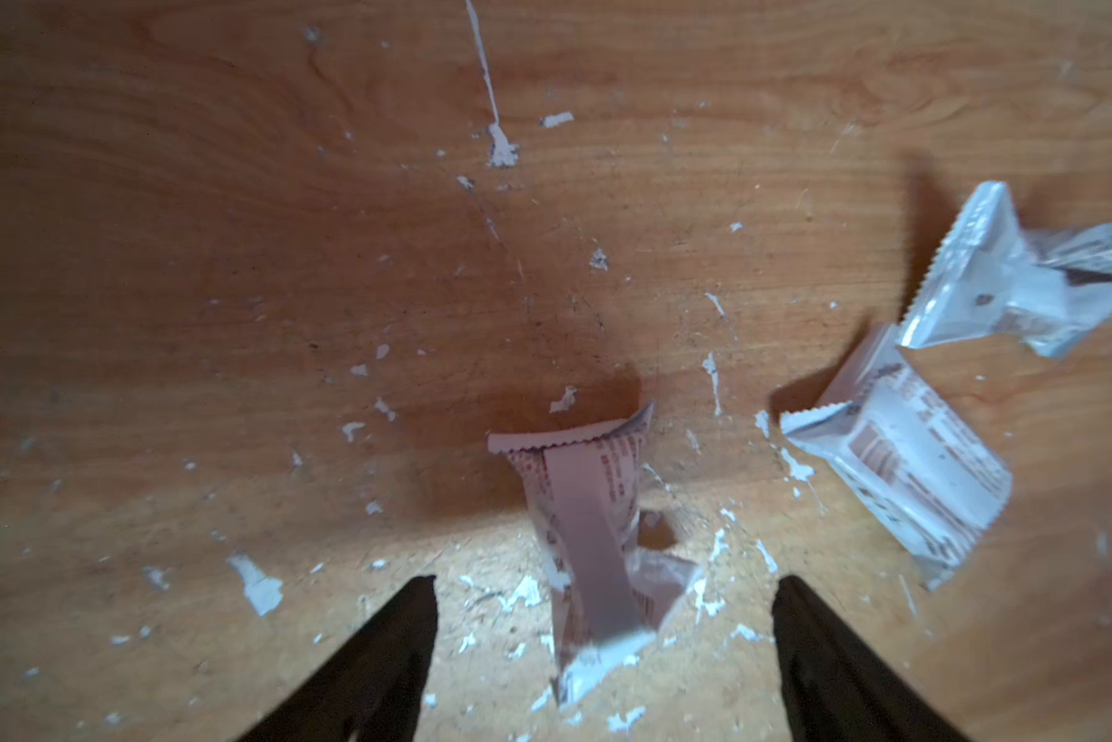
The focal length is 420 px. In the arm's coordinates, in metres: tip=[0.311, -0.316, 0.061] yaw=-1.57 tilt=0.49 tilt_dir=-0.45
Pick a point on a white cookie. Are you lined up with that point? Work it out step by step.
White cookie: at (591, 514)
Spot straight below the gripper: (588, 566)
Offset right in the image ≈ 0.001 m
Offset up in the image ≈ 0.012 m
Image right, in the arm's axes = (cos(yaw), sin(yaw)) = (cos(-1.57), sin(-1.57)) = (0.001, -1.000)
Image up, in the arm's axes = (-sin(yaw), cos(yaw)) = (1.000, 0.001)
Move = offset right × image right + offset up × image up = 0.001 × (0.001, -1.000) + 0.012 × (1.000, 0.001) = (0.012, -0.001) m
Target = tip + move = (0.311, -0.316) + (0.012, -0.001) = (0.323, -0.317) m
Distance to move = √(0.012² + (-0.001)²) = 0.012 m
Lined up (within 0.02 m)? 0.012 < 0.02, so yes
